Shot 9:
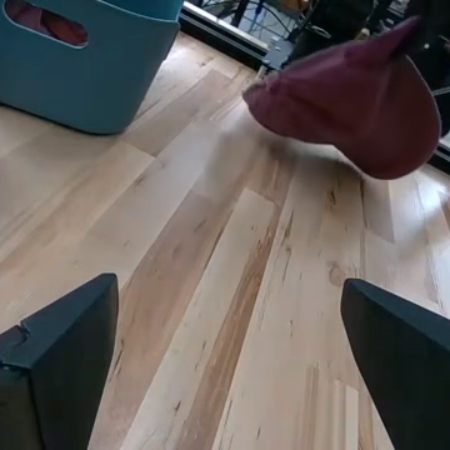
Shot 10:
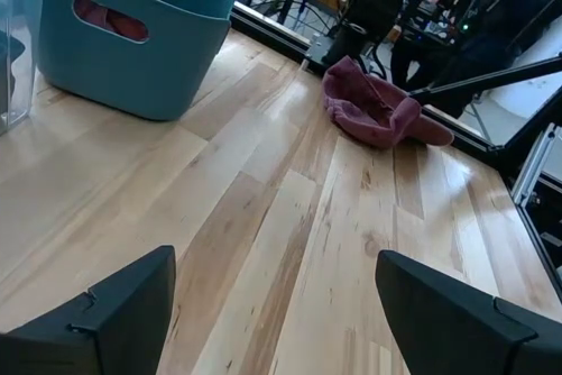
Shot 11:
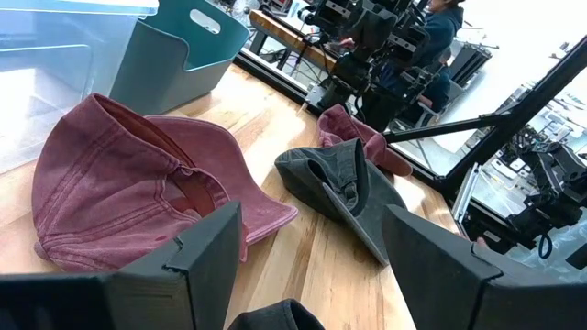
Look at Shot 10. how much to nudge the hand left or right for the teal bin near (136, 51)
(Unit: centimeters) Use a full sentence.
In the left-right direction, the teal bin near (136, 51) is displaced from the claw by 11.6 centimeters left.
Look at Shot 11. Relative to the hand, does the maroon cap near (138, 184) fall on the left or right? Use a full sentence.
Measured against the claw, the maroon cap near (138, 184) lies left.
